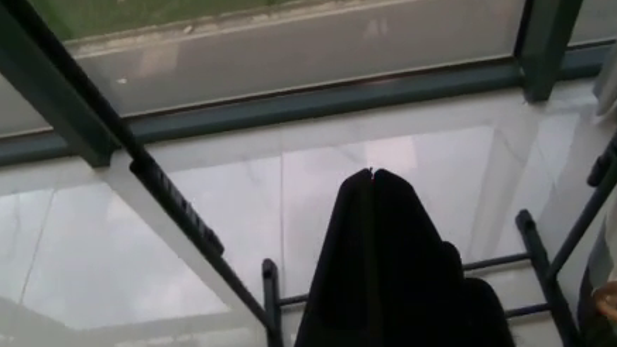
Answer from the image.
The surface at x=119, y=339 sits 117.4 cm from the camera.
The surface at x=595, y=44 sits 137.4 cm from the camera.
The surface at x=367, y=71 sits 147.2 cm from the camera.
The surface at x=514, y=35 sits 140.1 cm from the camera.
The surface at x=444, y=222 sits 122.4 cm from the camera.
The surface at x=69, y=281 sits 127.6 cm from the camera.
